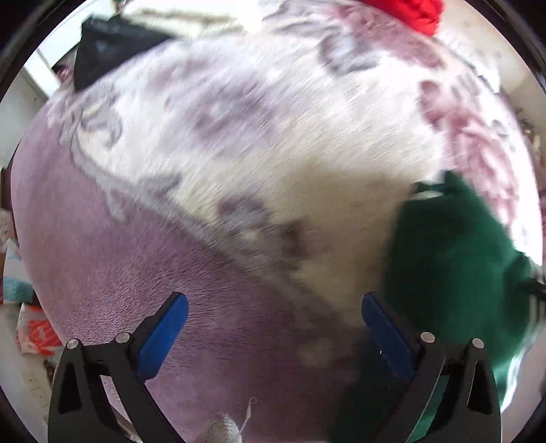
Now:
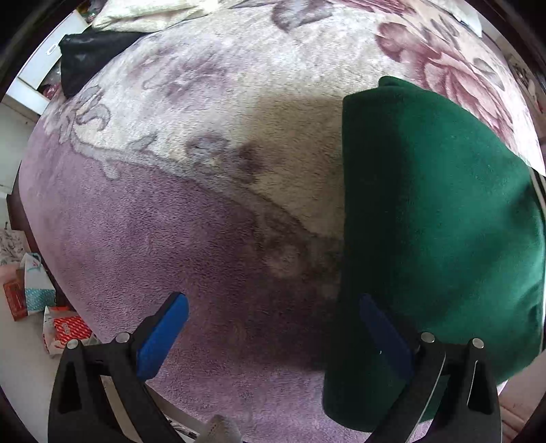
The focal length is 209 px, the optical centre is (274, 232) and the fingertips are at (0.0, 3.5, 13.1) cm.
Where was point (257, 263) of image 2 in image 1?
[289, 353]
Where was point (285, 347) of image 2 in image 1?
[302, 422]
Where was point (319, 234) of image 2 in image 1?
[352, 327]
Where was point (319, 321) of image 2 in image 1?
[337, 400]
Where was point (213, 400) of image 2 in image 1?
out of view
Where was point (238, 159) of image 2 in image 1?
[281, 239]
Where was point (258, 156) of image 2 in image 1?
[304, 240]
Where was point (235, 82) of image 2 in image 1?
[281, 133]
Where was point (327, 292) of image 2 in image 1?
[350, 377]
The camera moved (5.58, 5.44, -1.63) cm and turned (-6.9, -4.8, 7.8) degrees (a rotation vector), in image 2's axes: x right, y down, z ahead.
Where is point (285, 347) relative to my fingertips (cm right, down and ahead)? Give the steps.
Match in image 1: (302, 422)
Lens distortion: too large to triangulate
Depth by eye ≈ 17.7 cm
Right of the camera ≈ 1.1 cm
Down from the camera ≈ 10.9 cm
Offset = (right, down, depth) - fingertips = (1.1, 10.9, 17.7) - (0.0, 3.5, 13.1) = (1.1, 7.4, 4.6) cm
Between the fingers? no
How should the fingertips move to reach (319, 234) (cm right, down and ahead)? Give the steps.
Match in image 1: (352, 327)
Lens distortion: too large to triangulate
Depth by eye ≈ 18.6 cm
Right of the camera ≈ 4.2 cm
Down from the camera ≈ 0.2 cm
Offset = (right, down, depth) - fingertips = (4.2, 0.2, 18.6) - (0.0, 3.5, 13.1) = (4.2, -3.3, 5.5) cm
Between the fingers? no
